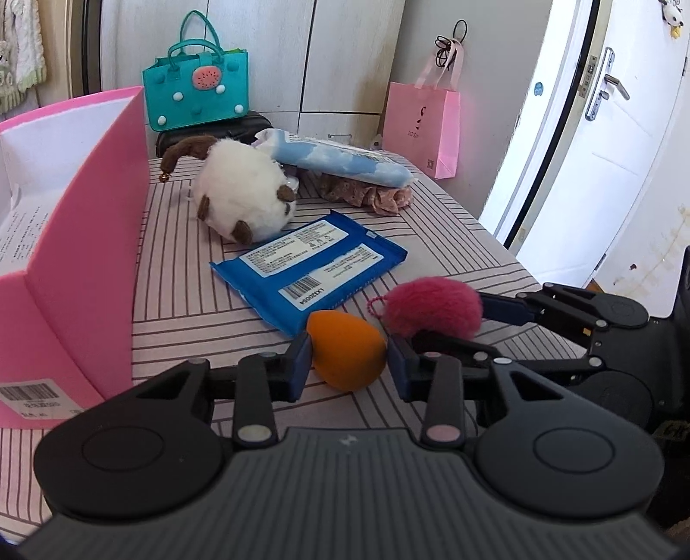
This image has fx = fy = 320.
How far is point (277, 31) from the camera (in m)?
0.837
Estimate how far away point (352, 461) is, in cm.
5.2
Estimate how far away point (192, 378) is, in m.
0.080
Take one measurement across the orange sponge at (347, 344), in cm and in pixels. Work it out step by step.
Real span ≈ 4.0 cm
Endpoints: (341, 311), (356, 390)
Apparent span = √((356 − 341)² + (390 − 311)²) = 80 px
